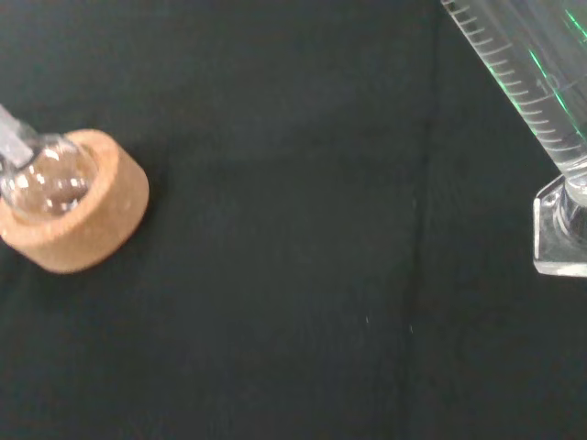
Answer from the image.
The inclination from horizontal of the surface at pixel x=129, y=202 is 80°.
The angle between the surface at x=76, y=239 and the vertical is 8°.
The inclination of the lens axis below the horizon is 50°.
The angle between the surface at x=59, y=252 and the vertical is 5°.
